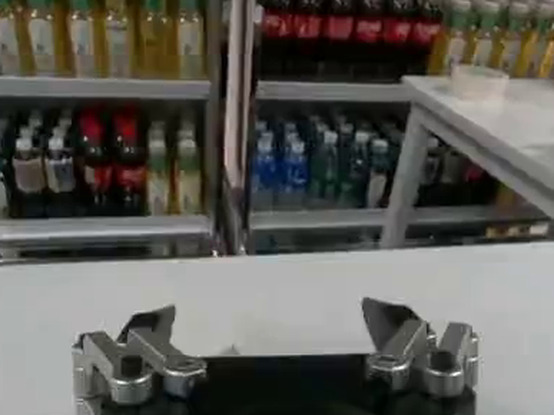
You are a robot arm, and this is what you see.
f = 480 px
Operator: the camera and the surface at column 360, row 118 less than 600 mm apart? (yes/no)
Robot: no
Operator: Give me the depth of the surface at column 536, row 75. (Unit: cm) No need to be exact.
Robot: about 121 cm
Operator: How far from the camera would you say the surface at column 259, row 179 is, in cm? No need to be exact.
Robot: about 115 cm
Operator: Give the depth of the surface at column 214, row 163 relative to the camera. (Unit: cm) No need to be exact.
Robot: about 108 cm
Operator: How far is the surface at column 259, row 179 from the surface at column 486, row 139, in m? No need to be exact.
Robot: about 0.56 m
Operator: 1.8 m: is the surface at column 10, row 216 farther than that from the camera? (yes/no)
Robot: no
